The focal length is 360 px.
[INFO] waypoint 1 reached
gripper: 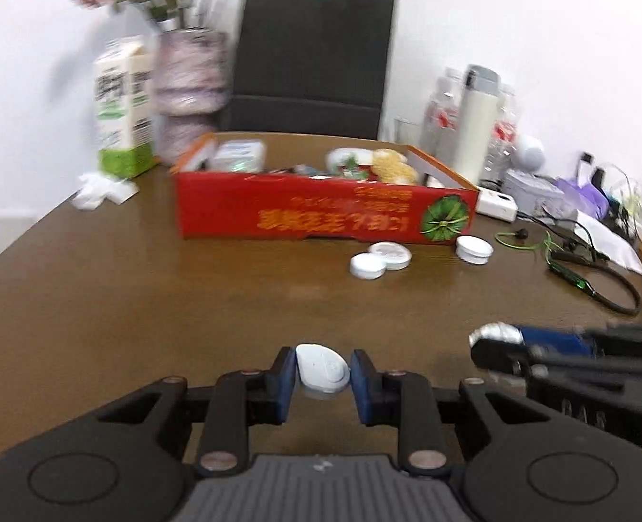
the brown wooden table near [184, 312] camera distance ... 0.252 m.
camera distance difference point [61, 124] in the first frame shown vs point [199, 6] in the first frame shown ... 0.168 m.
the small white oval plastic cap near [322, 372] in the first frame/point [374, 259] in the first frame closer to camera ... The small white oval plastic cap near [322, 372] in the first frame.
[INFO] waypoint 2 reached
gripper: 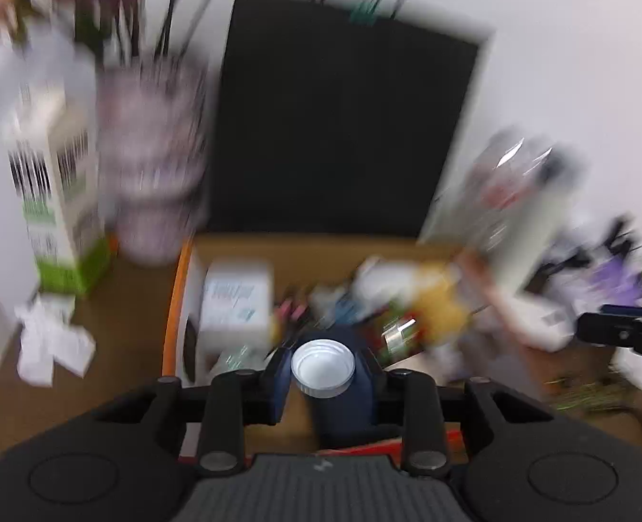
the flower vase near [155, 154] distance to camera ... 0.319 m.
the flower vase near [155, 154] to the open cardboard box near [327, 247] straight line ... 0.205 m.
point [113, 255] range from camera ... 0.401 m.
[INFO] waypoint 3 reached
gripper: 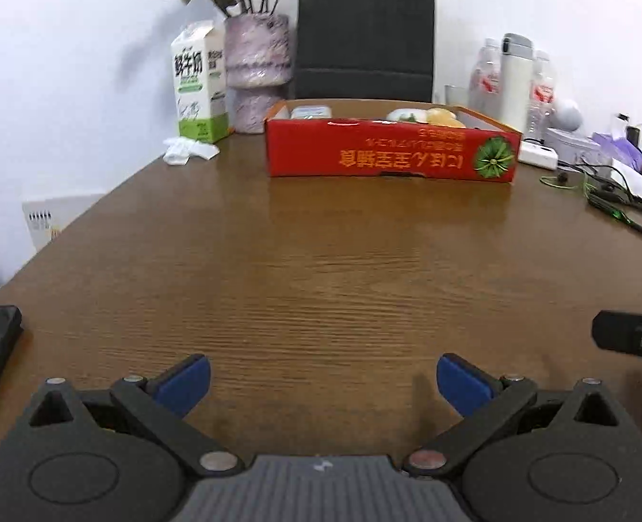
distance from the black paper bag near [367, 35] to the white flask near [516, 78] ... 0.282 m.
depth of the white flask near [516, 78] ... 0.513 m.
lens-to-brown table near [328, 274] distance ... 0.248 m.
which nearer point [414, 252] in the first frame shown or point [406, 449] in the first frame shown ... Point [406, 449] in the first frame shown.
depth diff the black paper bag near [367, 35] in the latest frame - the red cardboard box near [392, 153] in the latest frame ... 0.137 m.
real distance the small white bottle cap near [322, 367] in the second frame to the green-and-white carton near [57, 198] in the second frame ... 0.295 m.
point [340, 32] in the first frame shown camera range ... 0.476 m.
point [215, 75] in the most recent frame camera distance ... 0.552 m.
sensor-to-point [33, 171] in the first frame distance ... 0.648 m.
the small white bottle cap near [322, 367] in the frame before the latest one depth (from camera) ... 0.145 m.
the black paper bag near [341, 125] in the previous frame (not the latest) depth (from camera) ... 0.336 m.
